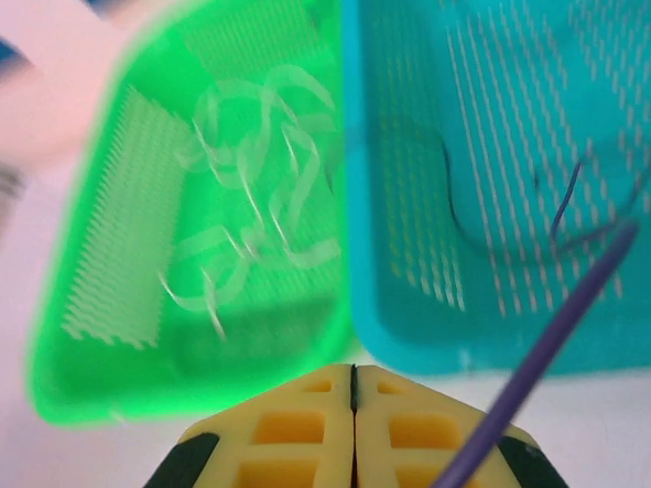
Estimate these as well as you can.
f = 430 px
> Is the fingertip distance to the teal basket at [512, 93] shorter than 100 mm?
No.
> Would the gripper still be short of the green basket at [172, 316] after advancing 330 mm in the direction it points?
No.
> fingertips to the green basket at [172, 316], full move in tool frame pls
158 mm left, then 160 mm down, then 231 mm forward.
